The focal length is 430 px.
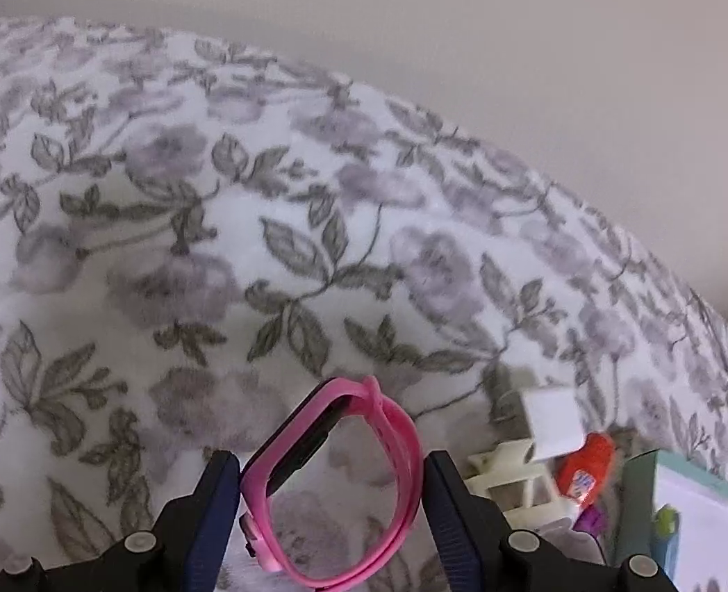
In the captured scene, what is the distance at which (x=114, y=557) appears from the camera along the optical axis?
6.0cm

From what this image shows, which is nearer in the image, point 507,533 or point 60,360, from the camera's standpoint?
point 507,533

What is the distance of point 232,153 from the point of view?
287 millimetres

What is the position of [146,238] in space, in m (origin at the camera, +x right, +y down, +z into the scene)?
(-0.127, -0.037, 0.230)

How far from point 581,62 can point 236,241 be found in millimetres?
346

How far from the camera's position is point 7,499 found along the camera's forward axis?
13.0cm

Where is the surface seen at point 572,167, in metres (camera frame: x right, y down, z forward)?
(0.215, -0.138, 0.392)

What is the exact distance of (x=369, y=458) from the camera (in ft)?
0.66

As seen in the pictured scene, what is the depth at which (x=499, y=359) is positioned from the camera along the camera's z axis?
25.6 cm

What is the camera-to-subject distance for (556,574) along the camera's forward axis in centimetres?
6.1

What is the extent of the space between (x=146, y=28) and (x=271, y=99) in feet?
0.73

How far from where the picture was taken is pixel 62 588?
0.173ft

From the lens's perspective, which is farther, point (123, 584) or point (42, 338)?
point (42, 338)

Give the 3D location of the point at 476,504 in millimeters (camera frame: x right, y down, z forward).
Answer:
(27, 48, 89)

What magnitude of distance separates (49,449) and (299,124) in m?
0.29

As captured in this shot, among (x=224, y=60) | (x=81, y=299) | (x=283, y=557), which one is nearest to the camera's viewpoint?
(x=283, y=557)

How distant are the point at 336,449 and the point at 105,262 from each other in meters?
0.17

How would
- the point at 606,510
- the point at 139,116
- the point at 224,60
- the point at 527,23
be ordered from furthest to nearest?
the point at 224,60 → the point at 527,23 → the point at 139,116 → the point at 606,510

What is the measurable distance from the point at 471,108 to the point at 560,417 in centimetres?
30.3

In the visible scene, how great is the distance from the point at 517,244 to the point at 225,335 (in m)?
0.23

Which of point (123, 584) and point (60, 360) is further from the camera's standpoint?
point (60, 360)

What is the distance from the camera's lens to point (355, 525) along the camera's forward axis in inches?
7.06

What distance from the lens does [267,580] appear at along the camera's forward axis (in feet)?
0.51
